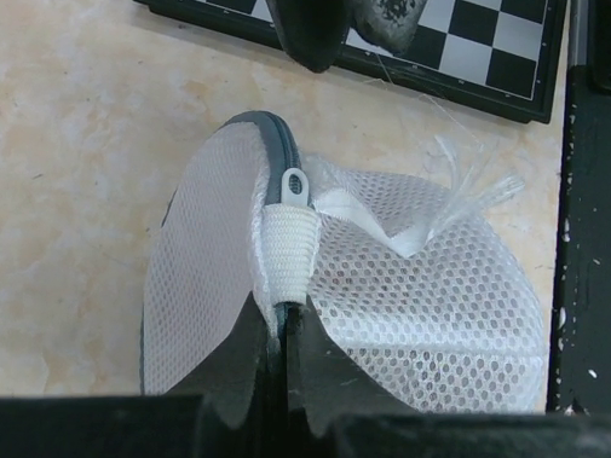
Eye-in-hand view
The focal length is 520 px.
**the depth at pixel x=486, y=371? Tell me briefly.**
About 6.7 inches from the camera.

**What's the camera-distance offset of pixel x=42, y=179 beyond pixel x=479, y=288? Tell me briefly.**
Roughly 6.7 inches.

**Guess how far pixel x=73, y=161 is from the lens. Tell me briefly.**
The camera is 13.9 inches from pixel x=73, y=161.

**How far does pixel x=169, y=109 lie from the point of view of this shot? Tell me briefly.**
It's roughly 14.8 inches from the lens.

